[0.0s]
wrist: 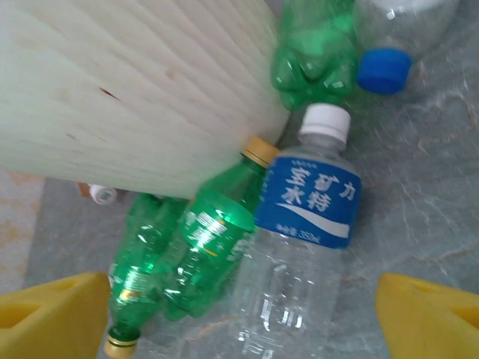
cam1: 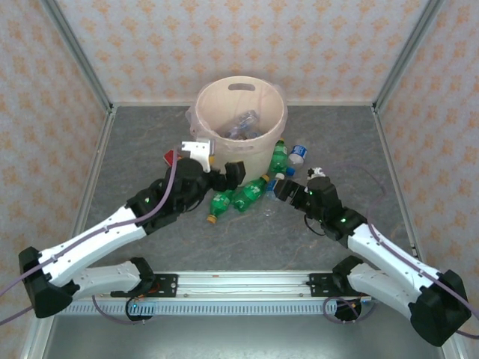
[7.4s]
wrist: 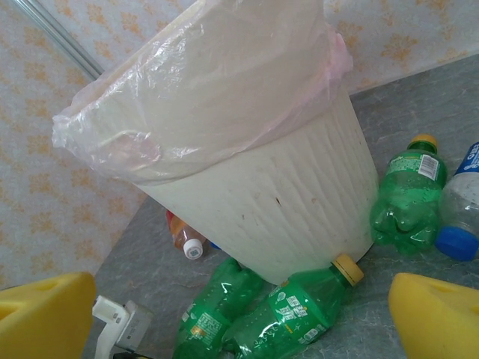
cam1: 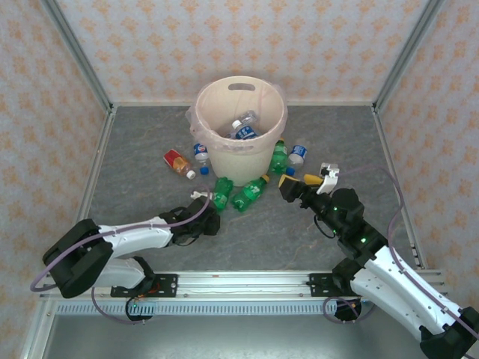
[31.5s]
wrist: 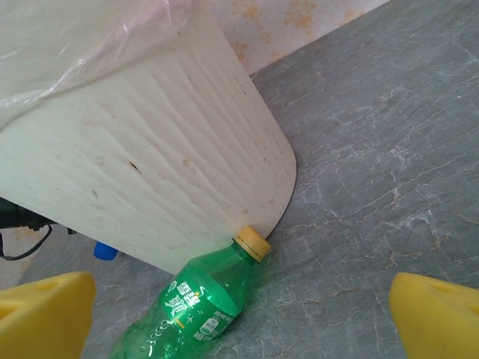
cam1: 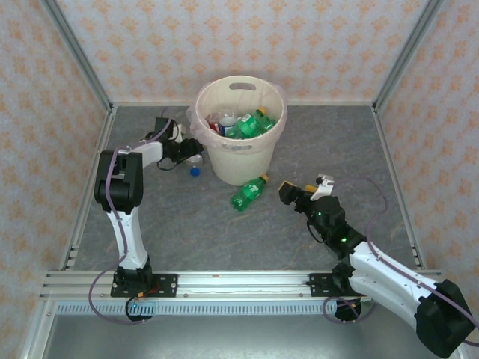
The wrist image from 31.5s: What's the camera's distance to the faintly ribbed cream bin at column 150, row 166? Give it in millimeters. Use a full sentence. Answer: From the look of it, the faintly ribbed cream bin at column 150, row 166 is 197 millimeters from the camera.
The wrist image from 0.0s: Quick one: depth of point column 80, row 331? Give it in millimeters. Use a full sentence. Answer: Seen from the camera, point column 80, row 331 lies at a depth of 78 millimeters.
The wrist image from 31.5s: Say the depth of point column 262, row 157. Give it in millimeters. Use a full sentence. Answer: The range from the camera to point column 262, row 157 is 266 millimeters.
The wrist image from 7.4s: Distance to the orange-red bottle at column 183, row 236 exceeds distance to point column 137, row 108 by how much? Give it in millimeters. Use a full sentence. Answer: The orange-red bottle at column 183, row 236 is farther from the camera than point column 137, row 108 by 313 millimeters.
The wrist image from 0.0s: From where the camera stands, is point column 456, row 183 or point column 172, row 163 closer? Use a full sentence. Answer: Comparing point column 456, row 183 and point column 172, row 163, the smaller distance from the camera belongs to point column 456, row 183.
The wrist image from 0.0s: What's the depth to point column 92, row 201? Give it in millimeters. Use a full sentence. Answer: The distance between the lens and point column 92, row 201 is 477 millimeters.
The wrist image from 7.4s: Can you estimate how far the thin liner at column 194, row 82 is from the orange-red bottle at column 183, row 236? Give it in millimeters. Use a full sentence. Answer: Going straight from the orange-red bottle at column 183, row 236 to the thin liner at column 194, row 82 covers 364 millimeters.
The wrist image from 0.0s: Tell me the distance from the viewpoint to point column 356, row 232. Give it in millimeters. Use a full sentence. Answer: The distance between the lens and point column 356, row 232 is 203 millimeters.
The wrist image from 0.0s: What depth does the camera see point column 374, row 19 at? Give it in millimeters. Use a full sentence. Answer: The z-distance from the camera to point column 374, row 19 is 189 millimeters.
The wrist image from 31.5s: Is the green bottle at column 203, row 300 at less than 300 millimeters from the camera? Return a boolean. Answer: true
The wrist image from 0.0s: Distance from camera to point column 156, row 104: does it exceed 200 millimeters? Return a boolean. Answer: false
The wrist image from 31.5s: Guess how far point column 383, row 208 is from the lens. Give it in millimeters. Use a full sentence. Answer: The scene depth at point column 383, row 208 is 239 millimeters.
